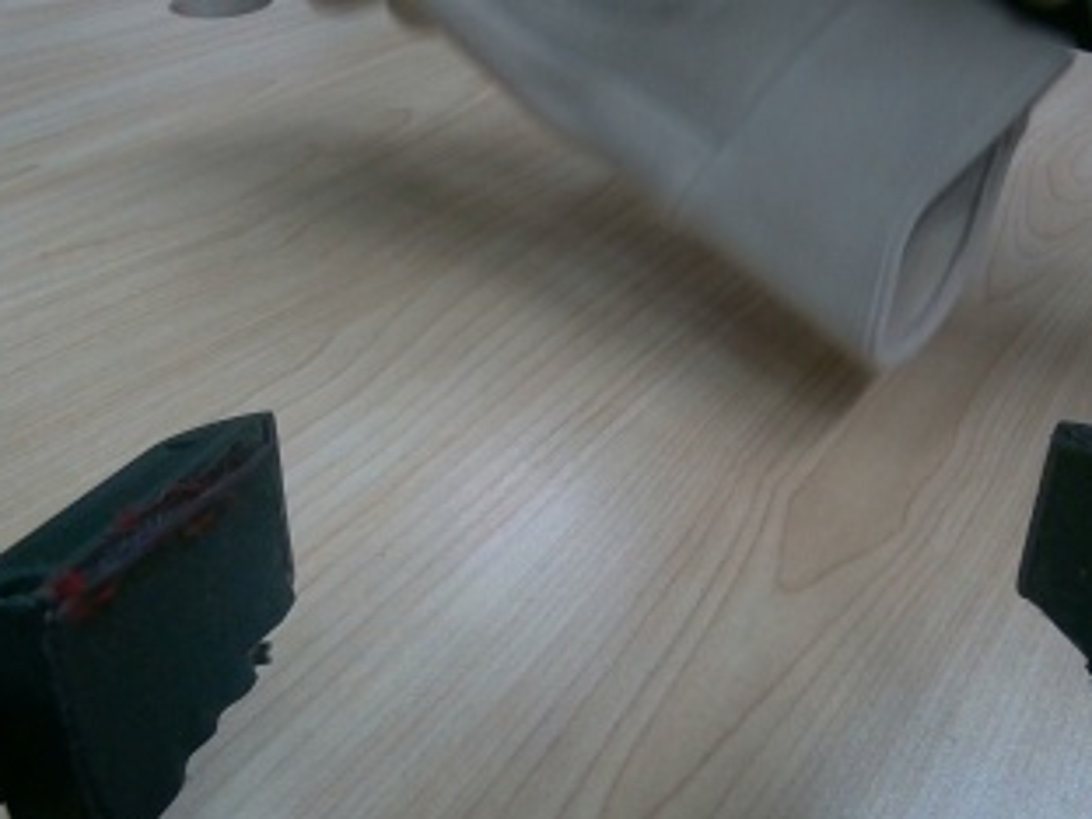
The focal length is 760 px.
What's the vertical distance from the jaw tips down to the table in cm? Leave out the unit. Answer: 4.5
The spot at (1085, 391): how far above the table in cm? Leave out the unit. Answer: 0.0
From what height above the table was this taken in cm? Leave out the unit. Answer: 13.1
